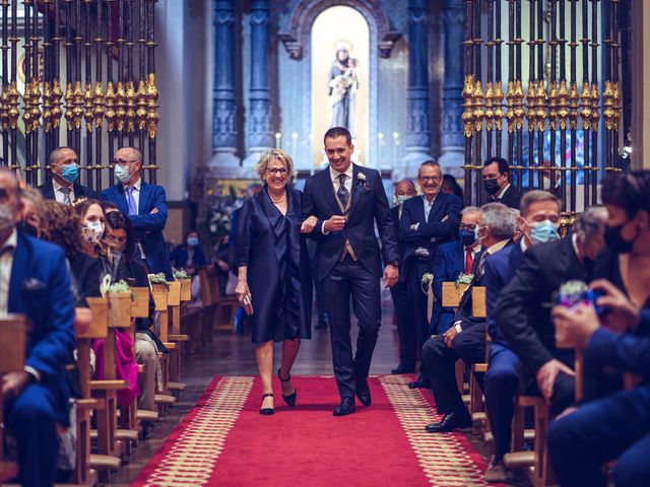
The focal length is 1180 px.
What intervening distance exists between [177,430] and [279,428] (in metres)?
0.62

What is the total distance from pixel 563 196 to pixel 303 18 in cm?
1052

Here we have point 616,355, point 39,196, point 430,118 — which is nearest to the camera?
point 616,355

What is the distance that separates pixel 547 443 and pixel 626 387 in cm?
35

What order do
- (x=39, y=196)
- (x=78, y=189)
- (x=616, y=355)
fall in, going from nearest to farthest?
(x=616, y=355) < (x=39, y=196) < (x=78, y=189)

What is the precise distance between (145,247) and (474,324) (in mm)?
2754

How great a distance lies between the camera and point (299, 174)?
18453 mm

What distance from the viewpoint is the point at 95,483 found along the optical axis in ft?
17.9

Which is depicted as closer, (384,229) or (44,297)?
(44,297)

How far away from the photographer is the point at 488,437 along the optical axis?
5988mm

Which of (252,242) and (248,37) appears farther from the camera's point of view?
(248,37)

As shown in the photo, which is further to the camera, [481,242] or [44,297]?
[481,242]

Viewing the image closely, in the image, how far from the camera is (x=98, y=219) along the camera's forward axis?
648cm

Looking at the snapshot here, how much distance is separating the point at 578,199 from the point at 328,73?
6.89 m

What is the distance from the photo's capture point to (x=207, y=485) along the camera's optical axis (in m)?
5.52

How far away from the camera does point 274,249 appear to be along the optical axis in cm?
793

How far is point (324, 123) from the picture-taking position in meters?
19.1

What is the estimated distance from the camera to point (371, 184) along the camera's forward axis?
796 centimetres

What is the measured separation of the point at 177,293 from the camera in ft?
26.0

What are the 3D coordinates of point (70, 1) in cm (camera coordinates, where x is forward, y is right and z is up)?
(955, -205, 195)

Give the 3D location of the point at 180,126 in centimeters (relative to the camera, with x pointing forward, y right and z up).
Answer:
(1691, -207, 167)

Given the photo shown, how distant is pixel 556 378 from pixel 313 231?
10.5 ft

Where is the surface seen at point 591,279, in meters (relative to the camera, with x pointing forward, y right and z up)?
(5.11, 1.15, -0.16)
